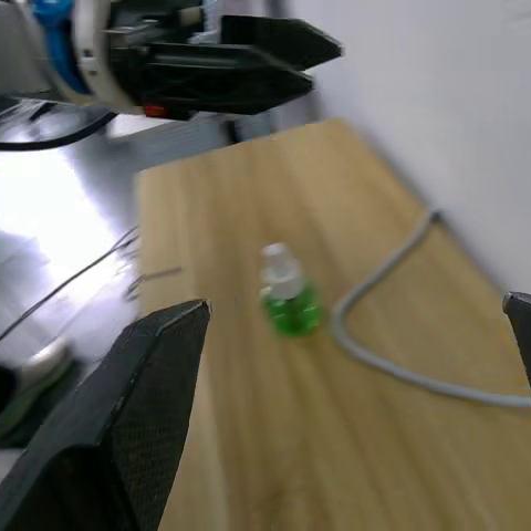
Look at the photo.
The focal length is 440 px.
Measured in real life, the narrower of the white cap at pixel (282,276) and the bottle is the white cap.
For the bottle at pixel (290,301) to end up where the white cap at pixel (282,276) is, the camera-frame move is 0cm left, 2cm up and 2cm back.
